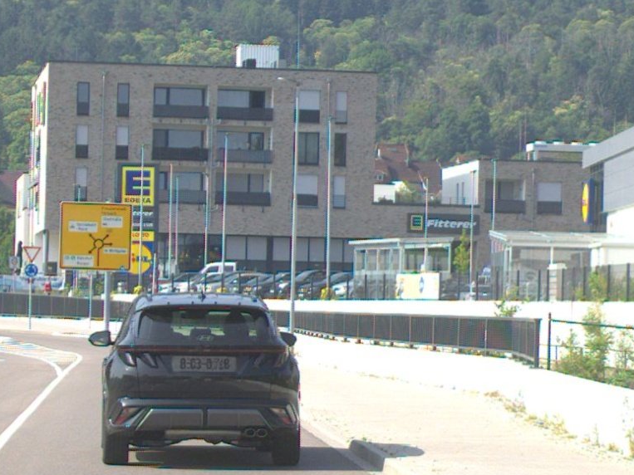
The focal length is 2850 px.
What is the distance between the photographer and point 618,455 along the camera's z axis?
26.5 meters

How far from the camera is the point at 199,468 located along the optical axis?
25809 mm

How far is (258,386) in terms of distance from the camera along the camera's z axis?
25885 mm

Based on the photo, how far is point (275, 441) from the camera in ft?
87.3

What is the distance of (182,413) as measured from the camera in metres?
25.7

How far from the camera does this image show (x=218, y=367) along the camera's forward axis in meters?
25.7

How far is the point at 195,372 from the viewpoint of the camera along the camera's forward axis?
25.7 m
